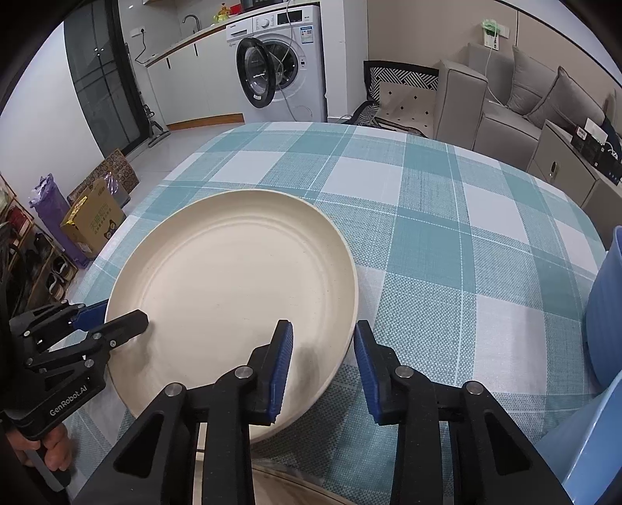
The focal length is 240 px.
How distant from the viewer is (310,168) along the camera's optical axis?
25.5 cm

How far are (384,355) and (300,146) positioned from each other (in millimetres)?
288

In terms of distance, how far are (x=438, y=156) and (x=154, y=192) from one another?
0.397 m

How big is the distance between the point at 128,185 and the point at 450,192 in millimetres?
1763

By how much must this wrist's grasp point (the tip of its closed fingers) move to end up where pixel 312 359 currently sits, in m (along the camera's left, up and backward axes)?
(0.007, -0.016, -0.004)

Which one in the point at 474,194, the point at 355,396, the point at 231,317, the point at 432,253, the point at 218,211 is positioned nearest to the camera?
the point at 355,396

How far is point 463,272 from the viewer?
16.4cm

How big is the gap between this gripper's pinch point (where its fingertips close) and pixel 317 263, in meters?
0.056

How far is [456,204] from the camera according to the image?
210 millimetres

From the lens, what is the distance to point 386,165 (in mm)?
251

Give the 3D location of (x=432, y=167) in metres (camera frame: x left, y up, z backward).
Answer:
(-0.135, 0.123, -0.248)

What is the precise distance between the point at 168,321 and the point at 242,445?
14.7 centimetres

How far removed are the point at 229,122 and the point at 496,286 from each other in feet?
6.877

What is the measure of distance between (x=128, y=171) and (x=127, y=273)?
5.260 feet

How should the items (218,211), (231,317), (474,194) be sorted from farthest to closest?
(474,194) → (218,211) → (231,317)

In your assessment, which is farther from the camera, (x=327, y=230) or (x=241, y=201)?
(x=241, y=201)

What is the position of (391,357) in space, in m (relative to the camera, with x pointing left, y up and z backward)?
(-0.027, -0.034, -0.085)

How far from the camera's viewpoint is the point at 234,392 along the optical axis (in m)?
0.064

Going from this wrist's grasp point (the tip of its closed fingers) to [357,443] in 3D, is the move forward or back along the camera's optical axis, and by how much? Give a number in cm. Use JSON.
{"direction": "back", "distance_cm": 2.2}

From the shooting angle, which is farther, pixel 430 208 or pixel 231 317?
pixel 430 208

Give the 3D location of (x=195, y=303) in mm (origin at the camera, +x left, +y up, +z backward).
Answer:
(96, -26, -162)

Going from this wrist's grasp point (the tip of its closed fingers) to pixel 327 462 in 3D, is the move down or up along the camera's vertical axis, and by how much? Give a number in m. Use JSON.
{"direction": "down", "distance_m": 0.071}

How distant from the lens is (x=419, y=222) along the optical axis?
0.197 meters

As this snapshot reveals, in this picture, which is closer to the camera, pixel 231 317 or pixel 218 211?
pixel 231 317

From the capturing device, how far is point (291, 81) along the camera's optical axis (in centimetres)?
107.3

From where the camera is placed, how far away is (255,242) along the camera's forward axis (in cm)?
18.7

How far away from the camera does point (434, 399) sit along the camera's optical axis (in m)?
0.060
